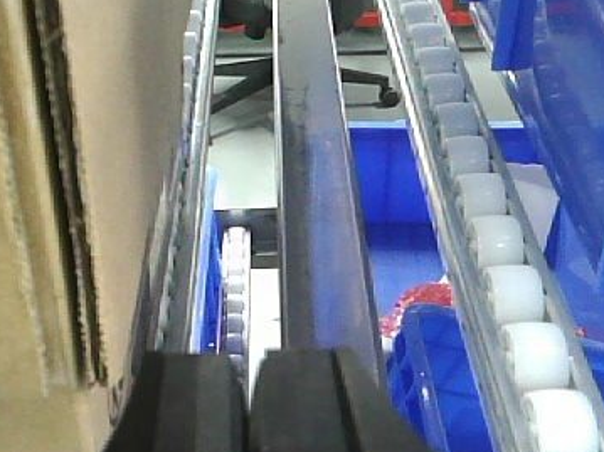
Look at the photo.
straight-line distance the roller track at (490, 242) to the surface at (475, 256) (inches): 0.4
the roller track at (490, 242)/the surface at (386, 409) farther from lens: roller track at (490, 242)
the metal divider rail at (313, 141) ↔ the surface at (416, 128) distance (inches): 4.2
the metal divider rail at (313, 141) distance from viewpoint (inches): 17.3
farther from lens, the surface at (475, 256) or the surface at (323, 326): surface at (475, 256)
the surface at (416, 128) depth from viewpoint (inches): 20.7
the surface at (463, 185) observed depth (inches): 18.3
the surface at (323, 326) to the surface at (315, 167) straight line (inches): 4.6
